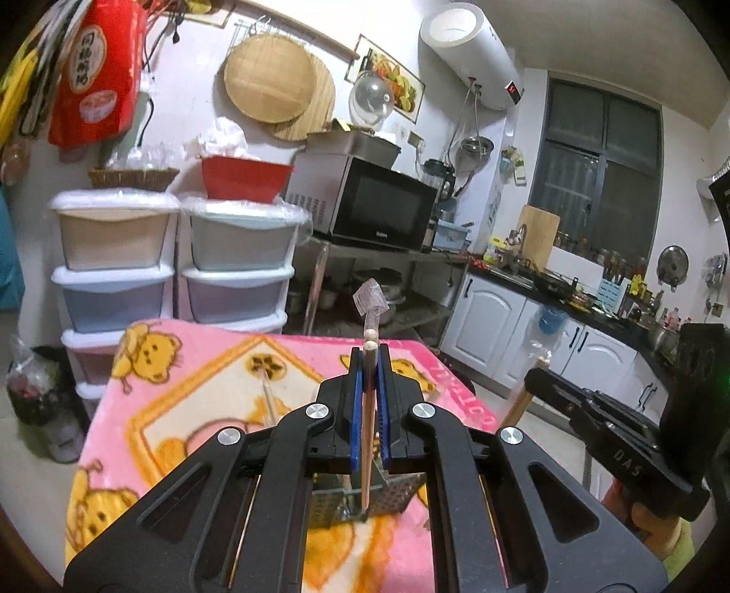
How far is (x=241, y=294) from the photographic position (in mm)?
736

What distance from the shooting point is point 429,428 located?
71 mm

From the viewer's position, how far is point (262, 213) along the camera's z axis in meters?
0.640

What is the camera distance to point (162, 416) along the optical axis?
331 millimetres

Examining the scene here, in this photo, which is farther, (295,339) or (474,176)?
(474,176)

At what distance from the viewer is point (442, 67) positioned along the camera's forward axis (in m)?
1.342

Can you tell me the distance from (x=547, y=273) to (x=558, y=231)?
1.230ft

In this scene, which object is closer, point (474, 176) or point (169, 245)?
point (169, 245)

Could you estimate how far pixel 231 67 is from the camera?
0.636 metres

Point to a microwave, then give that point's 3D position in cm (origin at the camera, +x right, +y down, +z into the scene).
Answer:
[365,205], at (0.4, -27.1, 87.1)

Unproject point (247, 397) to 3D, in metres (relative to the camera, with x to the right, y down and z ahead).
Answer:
(-0.211, 0.191, 0.449)

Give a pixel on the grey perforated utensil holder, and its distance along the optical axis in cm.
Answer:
(393, 495), 27.5 cm

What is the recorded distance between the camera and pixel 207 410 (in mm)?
385

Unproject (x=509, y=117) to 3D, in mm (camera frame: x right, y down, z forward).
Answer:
(1137, -1362, 1677)

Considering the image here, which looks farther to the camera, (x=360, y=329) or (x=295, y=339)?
(x=360, y=329)

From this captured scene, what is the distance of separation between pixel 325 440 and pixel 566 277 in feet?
7.307

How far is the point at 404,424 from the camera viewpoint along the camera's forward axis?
0.248ft

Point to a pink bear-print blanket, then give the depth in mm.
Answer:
[183, 402], 378 mm

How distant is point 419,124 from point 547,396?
169.5cm

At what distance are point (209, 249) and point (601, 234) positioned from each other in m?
2.448
